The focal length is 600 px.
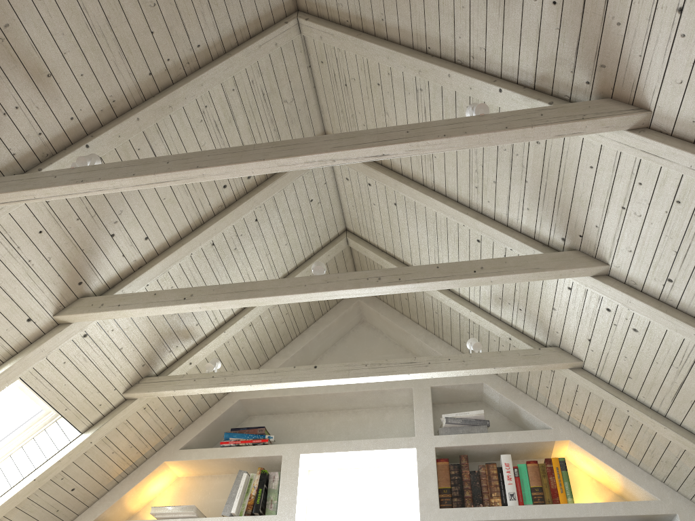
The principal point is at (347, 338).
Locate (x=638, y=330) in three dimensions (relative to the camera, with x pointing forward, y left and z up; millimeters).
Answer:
(2184, -1064, 29)

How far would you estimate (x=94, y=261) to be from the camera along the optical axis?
2370 mm

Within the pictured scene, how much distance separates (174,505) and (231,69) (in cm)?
224

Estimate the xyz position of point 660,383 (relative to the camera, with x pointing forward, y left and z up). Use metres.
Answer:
(2.29, -1.20, -0.17)

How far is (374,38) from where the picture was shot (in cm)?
216

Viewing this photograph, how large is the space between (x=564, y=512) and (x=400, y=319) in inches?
54.4

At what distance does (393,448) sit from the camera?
3.04 metres

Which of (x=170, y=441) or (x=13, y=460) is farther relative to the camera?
(x=170, y=441)

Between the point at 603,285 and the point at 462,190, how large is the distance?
26.0 inches

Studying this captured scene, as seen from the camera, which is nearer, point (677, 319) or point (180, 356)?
point (677, 319)

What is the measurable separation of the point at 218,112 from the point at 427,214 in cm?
98

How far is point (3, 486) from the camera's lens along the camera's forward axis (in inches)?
106

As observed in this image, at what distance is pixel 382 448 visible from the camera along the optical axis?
3.05 meters

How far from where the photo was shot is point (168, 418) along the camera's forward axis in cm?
317

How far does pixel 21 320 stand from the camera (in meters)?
2.29

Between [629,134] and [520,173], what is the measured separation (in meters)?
0.48

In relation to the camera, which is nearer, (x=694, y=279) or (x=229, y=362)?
(x=694, y=279)

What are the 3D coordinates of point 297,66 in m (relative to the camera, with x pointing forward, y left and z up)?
(2.54, 0.21, 1.15)

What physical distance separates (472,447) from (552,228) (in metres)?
1.27

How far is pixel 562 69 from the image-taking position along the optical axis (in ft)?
5.61

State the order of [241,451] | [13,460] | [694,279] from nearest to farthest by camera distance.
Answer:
[694,279]
[13,460]
[241,451]

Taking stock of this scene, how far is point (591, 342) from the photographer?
243cm

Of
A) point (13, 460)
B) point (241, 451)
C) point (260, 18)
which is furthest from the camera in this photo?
point (241, 451)
